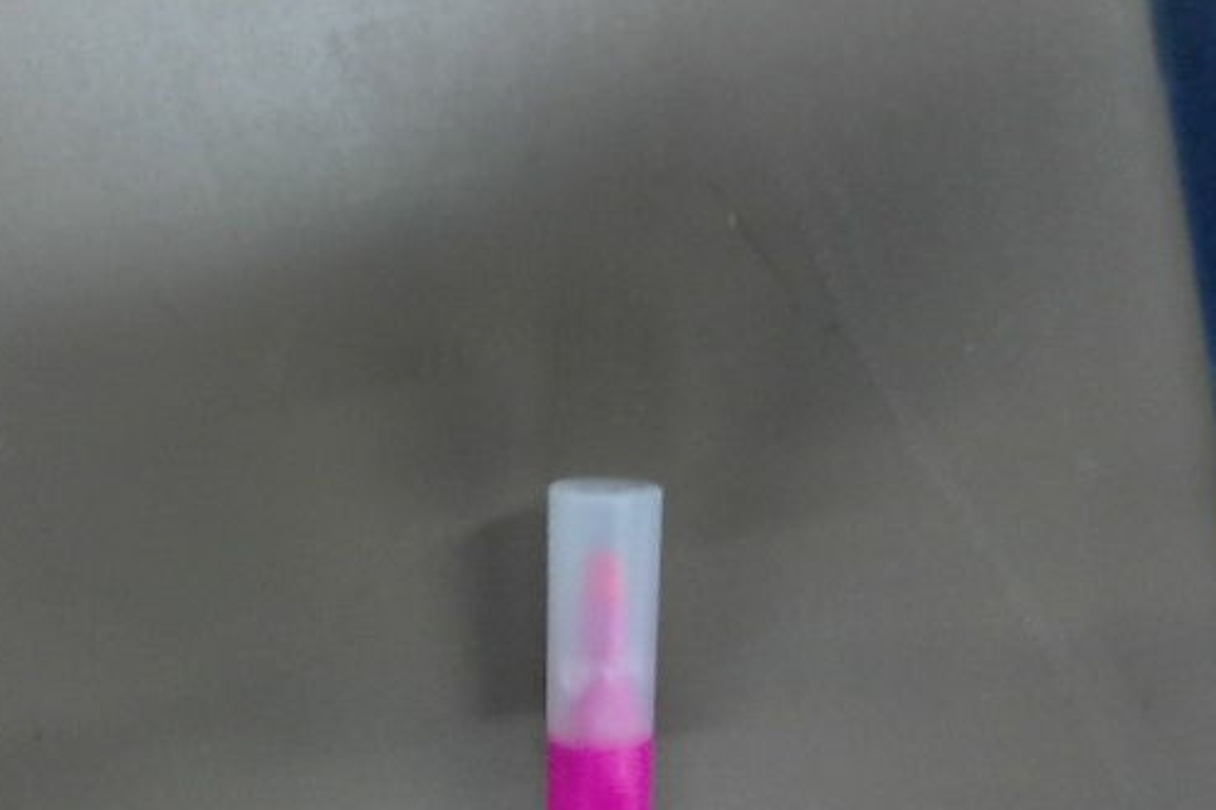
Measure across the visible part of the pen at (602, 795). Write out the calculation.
True size ≈ 1.5 cm
Endpoints: (547, 794), (653, 796)
Apparent size = √((653 - 547)² + (796 - 794)²) = 106 px
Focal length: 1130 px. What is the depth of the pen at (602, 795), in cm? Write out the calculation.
Distance from the camera = focal length × true size / apparent size = 1130 × 1.5 / 106 = 16.0 cm
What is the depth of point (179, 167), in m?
0.165
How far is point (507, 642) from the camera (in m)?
0.172
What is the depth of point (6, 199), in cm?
16.8
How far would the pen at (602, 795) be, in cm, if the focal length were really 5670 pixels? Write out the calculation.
Distance from the camera = focal length × true size / apparent size = 5670 × 1.5 / 106 = 80.2 cm
